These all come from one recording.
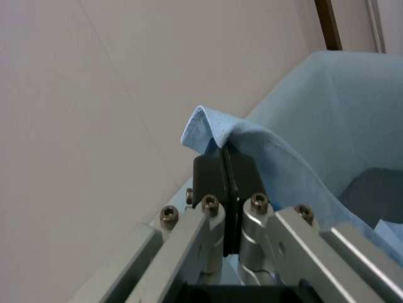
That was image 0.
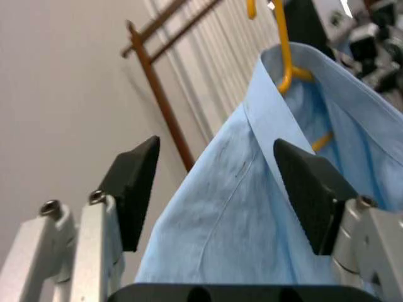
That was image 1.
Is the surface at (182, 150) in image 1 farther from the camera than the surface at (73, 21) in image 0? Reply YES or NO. YES
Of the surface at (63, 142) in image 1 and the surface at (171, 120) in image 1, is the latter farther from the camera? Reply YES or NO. YES
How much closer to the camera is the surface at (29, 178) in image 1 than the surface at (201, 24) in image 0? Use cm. 17.6 cm
